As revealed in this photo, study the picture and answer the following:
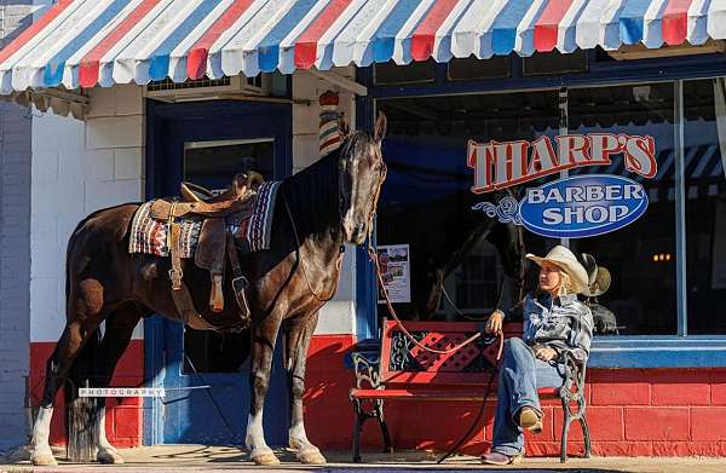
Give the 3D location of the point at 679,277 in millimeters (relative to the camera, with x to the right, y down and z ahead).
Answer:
(2296, 299, 18844)

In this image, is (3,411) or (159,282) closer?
(159,282)

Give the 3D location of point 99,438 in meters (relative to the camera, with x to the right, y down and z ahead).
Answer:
(-2.00, 1.54, 19.77)

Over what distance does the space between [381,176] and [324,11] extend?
162 cm

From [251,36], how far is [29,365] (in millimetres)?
4903

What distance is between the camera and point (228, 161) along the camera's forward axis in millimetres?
21781

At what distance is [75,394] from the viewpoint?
19719mm

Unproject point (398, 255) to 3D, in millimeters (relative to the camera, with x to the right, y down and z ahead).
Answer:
(281, 153, 20469)

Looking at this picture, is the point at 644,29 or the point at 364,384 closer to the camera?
the point at 644,29

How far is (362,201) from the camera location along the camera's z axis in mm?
17453

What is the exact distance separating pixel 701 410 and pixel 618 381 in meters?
0.67

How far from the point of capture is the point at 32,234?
22.2 meters

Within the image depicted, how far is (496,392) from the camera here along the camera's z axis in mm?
18062

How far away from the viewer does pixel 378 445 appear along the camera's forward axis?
65.8 ft

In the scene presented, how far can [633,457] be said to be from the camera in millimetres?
18844

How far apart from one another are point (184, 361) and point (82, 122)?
225 centimetres

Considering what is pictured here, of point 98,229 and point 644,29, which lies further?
point 98,229

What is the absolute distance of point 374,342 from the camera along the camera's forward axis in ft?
66.2

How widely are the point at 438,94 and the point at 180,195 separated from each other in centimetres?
229

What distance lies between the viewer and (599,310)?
63.0 ft

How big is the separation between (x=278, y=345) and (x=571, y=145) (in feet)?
10.2
